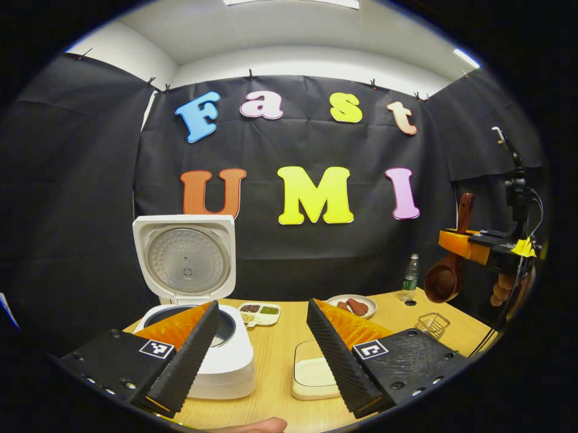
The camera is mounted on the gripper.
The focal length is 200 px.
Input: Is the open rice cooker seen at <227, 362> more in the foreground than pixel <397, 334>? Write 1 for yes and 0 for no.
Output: 0
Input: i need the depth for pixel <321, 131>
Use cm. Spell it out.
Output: eighty-six centimetres
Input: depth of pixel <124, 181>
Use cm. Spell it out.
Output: sixty-five centimetres
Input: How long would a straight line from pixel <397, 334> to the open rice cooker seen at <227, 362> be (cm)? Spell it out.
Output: twenty-three centimetres
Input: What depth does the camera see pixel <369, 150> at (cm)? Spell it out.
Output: eighty-five centimetres
